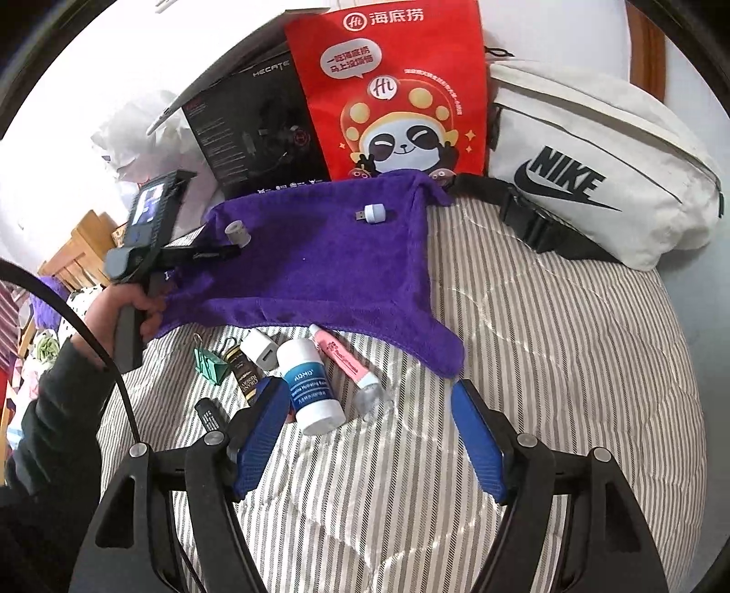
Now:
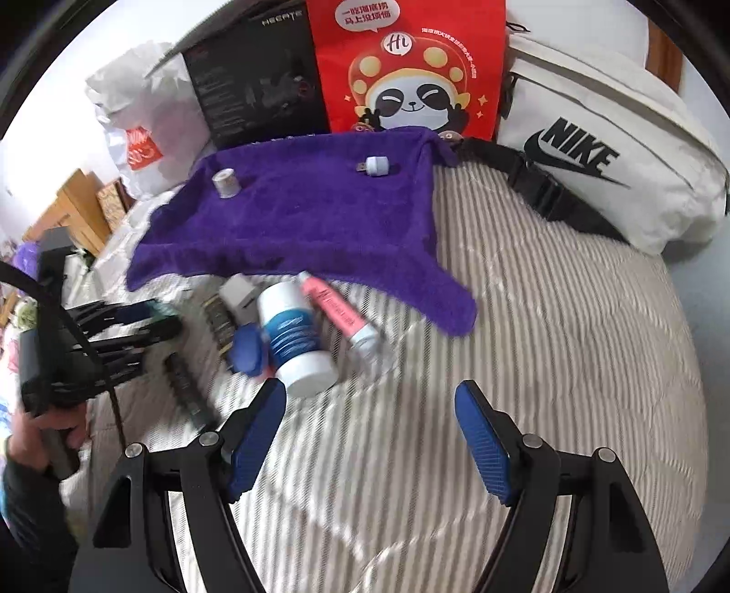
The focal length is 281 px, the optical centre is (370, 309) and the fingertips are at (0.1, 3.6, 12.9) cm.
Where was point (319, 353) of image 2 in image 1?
[330, 400]
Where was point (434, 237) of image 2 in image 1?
[426, 287]
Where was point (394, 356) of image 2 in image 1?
[394, 398]
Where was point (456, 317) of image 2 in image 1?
[447, 361]
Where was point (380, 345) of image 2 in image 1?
[381, 389]
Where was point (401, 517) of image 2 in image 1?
[402, 531]
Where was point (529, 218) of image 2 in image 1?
[520, 251]
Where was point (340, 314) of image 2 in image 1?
[346, 363]
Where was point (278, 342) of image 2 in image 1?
[295, 391]
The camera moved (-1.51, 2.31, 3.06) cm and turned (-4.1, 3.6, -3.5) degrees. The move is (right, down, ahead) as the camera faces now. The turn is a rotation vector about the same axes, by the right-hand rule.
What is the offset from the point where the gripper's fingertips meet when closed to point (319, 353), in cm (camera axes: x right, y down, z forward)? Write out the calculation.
Same point in image 1: (330, 400)
Lens distortion: too large to triangulate
Depth by eye: about 16.5 cm
Right of the camera = (x - centre x) * depth / focal length = (319 - 370) * 16.5 / 281 = -3.0 cm
Down from the camera = (y - centre y) * depth / focal length = (353 - 309) * 16.5 / 281 = 2.6 cm
From the fingertips = (right, down, depth) - fingertips = (-3.0, 2.6, 16.5) - (0.1, 3.6, 12.9) = (-3.1, -1.0, 3.6) cm
Would closing now pinch that exact spot? no
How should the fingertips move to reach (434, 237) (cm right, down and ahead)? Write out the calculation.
Same point in image 1: (426, 287)
Lens distortion: too large to triangulate
Depth by eye: about 21.6 cm
Right of the camera: about 5.1 cm
Down from the camera: about -5.8 cm
From the fingertips = (right, down, depth) - fingertips = (5.1, -5.8, 21.6) - (0.1, 3.6, 12.9) = (5.0, -9.4, 8.7) cm
Would closing now pinch that exact spot? no
